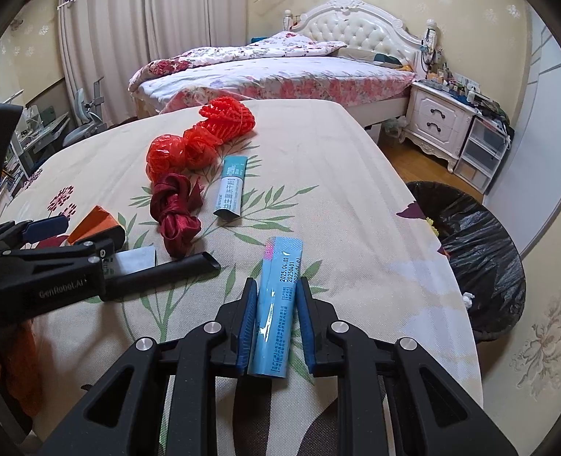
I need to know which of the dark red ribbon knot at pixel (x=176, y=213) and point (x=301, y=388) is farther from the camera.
The dark red ribbon knot at pixel (x=176, y=213), it's more distant.
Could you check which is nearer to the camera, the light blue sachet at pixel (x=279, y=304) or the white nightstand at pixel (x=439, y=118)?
The light blue sachet is the nearer one.
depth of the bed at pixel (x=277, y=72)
Around 71.4 cm.
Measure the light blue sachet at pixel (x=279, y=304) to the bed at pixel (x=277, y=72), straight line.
Just about 87.3 cm.
